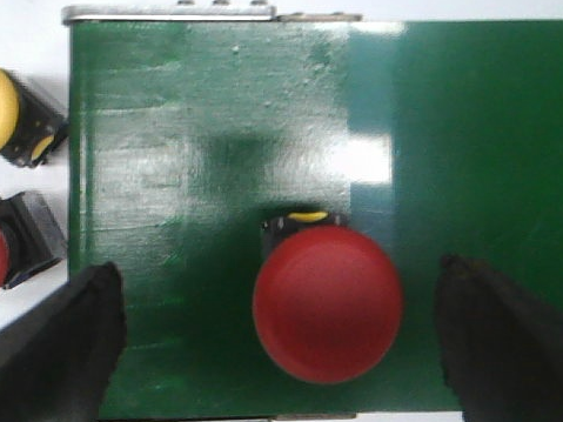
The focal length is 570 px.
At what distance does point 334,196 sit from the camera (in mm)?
222

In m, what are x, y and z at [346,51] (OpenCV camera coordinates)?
(0.025, -0.061, 0.216)

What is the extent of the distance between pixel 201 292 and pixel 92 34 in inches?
4.13

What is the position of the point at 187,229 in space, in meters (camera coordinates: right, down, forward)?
(-0.036, 0.007, 0.220)

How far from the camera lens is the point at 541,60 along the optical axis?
0.220 m

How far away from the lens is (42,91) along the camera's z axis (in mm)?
272

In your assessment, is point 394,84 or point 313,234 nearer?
point 313,234

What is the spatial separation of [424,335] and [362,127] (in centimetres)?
8.4

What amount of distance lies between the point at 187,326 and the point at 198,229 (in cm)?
3.7

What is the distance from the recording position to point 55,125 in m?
0.246

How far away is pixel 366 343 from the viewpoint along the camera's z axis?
164 mm

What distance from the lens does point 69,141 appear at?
0.720ft

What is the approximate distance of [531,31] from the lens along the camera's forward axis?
21.9 cm

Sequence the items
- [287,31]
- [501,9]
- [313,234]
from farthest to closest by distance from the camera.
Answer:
[501,9]
[287,31]
[313,234]

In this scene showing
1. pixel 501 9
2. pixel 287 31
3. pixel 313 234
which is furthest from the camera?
pixel 501 9

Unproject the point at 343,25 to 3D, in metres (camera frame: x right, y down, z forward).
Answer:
(0.024, -0.071, 0.215)

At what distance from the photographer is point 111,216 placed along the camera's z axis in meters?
0.218

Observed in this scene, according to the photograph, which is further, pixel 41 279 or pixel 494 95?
pixel 41 279

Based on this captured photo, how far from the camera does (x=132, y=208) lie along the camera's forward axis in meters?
0.218

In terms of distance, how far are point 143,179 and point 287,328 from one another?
89 millimetres

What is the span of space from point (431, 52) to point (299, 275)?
11.0 cm

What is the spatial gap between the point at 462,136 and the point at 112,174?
0.135 m

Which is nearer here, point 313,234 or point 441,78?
point 313,234
